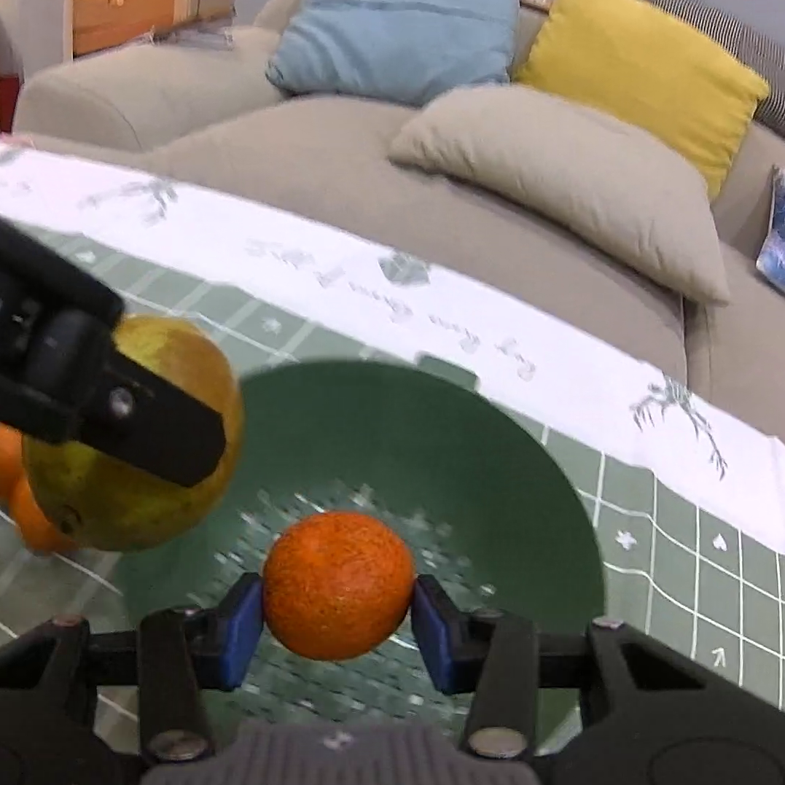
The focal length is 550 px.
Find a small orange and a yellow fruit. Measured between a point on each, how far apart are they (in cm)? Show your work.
Small orange: at (337, 576), depth: about 13.1 cm
Yellow fruit: at (114, 507), depth: about 12.3 cm
Offset across the image: about 5.6 cm
Depth offset = 13.1 - 12.3 = 0.8 cm
Straight-line distance = sqrt(offset across the image^2 + depth offset^2) = sqrt(5.6^2 + 0.8^2) = 5.7 cm
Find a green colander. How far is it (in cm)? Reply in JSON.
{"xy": [401, 444], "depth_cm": 28.3}
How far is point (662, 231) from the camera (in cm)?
50.8
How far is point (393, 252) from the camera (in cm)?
49.1
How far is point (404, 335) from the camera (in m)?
0.41
